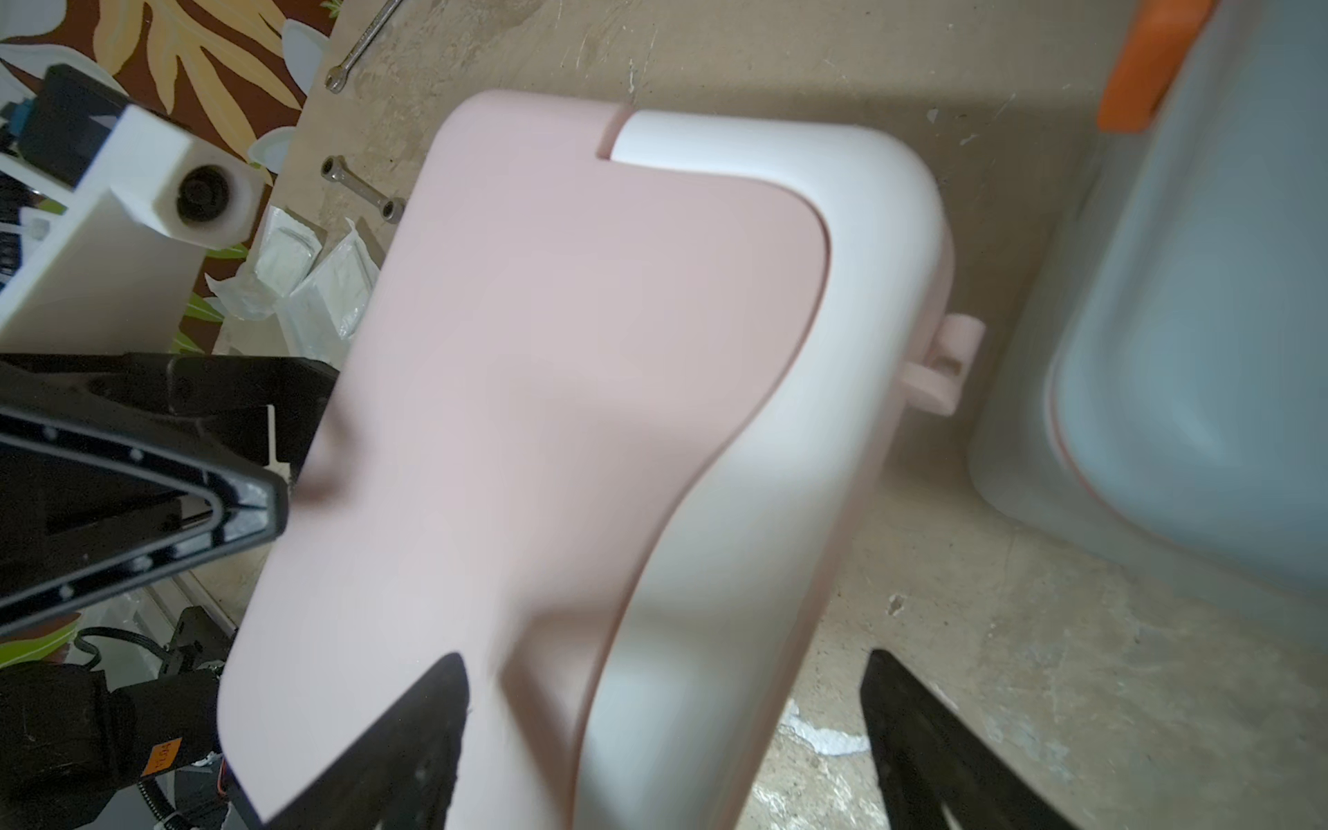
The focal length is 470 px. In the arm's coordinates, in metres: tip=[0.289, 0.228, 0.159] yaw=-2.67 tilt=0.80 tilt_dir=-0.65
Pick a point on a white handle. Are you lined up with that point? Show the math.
White handle: pixel (660, 740)
Where the gripper would land if it went straight down: (663, 679)
Offset right in the image ≈ 0.003 m
Offset up in the image ≈ -0.007 m
Image right, in the arm's axes = (cos(yaw), sin(yaw)) = (cos(-2.67), sin(-2.67)) = (-0.891, -0.454)
Image up, in the arm's axes = (-sin(yaw), cos(yaw)) = (0.454, -0.891)
Move = offset right × image right + offset up × image up = 0.003 × (-0.891, -0.454) + (-0.007) × (0.454, -0.891) = (-0.006, 0.005) m
Goal = tip + move = (0.289, 0.228) + (-0.006, 0.005) = (0.283, 0.233) m
Distance to move = √((-0.006)² + 0.005²) = 0.008 m
Lined up (within 0.02 m)? 0.008 < 0.02, so yes
